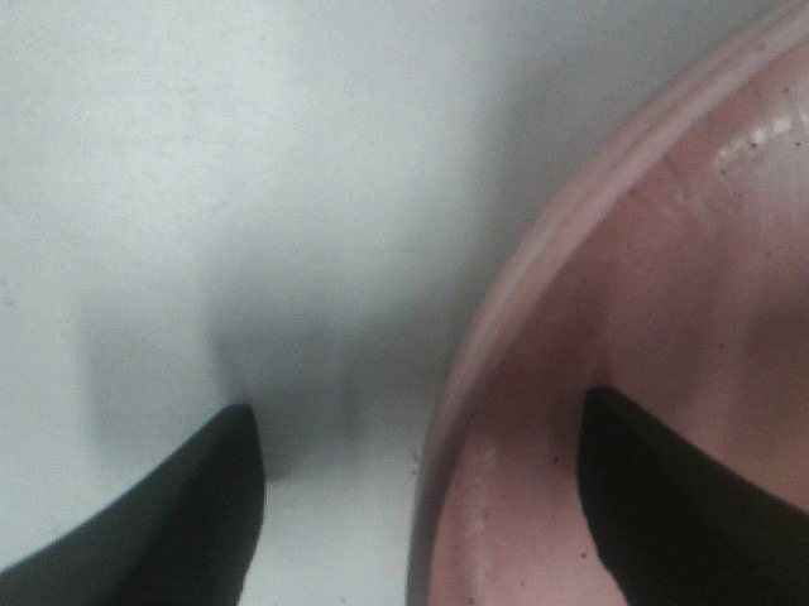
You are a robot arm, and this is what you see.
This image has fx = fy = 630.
Using the camera on my hand, how far up or down is the shallow pink plate at <655, 284> from where I point, in centimeters?
=> up by 3.1
Find the depth of the shallow pink plate at <655, 284>. [centimeters]
=> 11.4
Please say if the shallow pink plate at <655, 284> is on the left or right of the tool.
=> right
